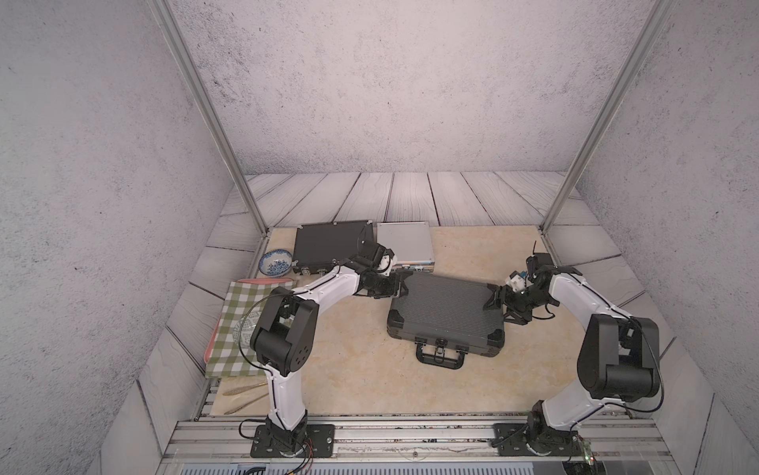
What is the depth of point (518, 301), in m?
0.788
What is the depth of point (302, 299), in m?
0.539
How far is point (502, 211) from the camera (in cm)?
122.4
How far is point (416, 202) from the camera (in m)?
1.182
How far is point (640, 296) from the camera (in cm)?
81.0
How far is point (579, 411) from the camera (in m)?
0.550
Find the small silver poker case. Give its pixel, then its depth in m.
(412, 242), 1.109 m
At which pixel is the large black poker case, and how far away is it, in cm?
(447, 319), 86.7 cm
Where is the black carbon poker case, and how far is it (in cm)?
(320, 245), 111.7 cm
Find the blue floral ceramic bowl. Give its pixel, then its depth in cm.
(276, 263), 110.4 cm
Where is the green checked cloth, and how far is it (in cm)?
(228, 360), 86.8 cm
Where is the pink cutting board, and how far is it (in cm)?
(270, 280), 105.9 cm
